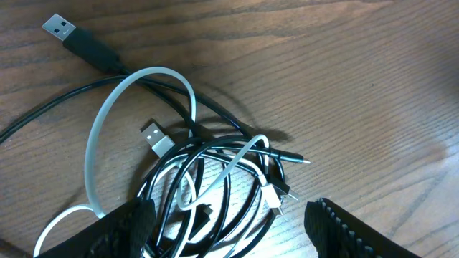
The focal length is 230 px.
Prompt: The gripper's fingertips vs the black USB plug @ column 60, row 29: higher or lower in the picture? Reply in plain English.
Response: The gripper's fingertips are lower in the picture.

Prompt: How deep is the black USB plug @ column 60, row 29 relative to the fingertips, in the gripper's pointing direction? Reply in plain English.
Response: Projected onto the approach axis, the distance from the fingertips to the black USB plug @ column 60, row 29 comes to 3.0 inches.

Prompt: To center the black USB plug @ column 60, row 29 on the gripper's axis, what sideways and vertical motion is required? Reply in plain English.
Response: To point right at the black USB plug @ column 60, row 29, I need to shift 3.9 inches to the left and 2.6 inches up.

